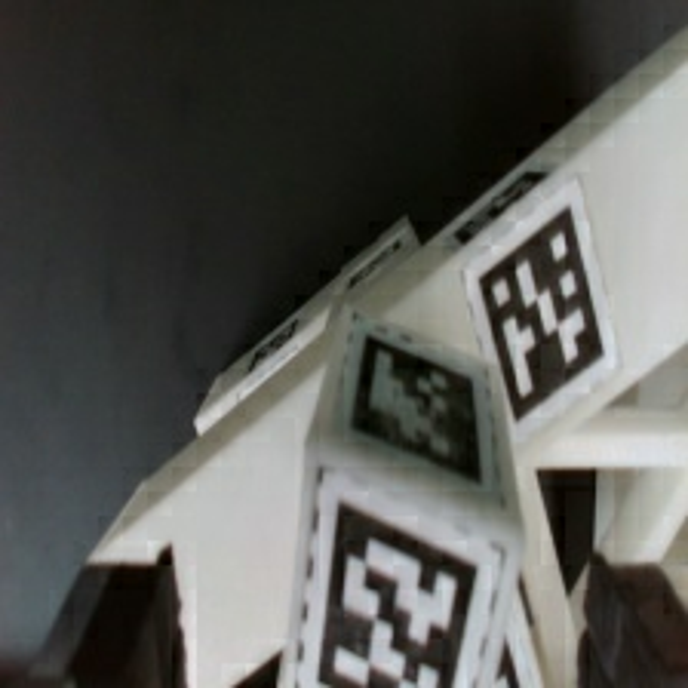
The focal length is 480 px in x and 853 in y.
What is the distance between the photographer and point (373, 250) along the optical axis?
0.192 metres

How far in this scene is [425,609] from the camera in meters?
0.070

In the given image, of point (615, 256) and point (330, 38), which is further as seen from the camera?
point (330, 38)

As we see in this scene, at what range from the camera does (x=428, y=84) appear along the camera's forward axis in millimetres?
194

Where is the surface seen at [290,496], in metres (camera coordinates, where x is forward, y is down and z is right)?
(0.109, 0.020, -0.013)

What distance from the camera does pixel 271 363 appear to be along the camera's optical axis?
17.9 centimetres

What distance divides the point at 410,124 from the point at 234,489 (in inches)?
4.76

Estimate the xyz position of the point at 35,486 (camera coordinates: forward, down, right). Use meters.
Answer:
(0.224, 0.038, -0.144)

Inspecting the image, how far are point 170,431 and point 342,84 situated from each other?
11.4 cm

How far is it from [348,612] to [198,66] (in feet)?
0.537

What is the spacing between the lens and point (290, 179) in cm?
20.1

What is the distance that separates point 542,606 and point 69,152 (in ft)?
0.665

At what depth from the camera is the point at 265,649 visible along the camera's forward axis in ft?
0.372

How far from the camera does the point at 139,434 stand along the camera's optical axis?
8.58 inches

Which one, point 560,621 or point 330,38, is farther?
point 330,38

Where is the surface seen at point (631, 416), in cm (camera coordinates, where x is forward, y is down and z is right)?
(11.4, 1.0, 6.6)

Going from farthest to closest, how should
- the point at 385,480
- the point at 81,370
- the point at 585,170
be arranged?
the point at 81,370 > the point at 585,170 > the point at 385,480

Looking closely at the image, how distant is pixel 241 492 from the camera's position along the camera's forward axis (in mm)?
109

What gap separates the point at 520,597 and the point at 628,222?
5.1cm

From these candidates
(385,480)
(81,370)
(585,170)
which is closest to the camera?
(385,480)

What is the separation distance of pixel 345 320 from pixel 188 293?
0.451 ft

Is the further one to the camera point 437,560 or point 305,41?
point 305,41

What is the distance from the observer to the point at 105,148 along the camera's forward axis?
0.669 feet
